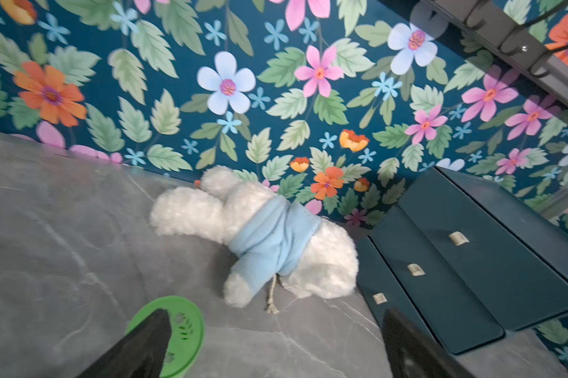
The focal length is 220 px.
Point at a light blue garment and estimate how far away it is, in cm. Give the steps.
Position in the image: (269, 243)
Opposite edges: (242, 276), (305, 208)
Apparent size = √((305 - 242)² + (276 - 208)²) = 93 px
Physical size ≈ 12.7 cm
Distance from the camera = focal length × physical size / apparent size = 220 × 12.7 / 93 = 30.0 cm
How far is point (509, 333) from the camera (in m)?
0.242
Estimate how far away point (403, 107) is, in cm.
40.6
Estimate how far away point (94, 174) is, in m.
0.368
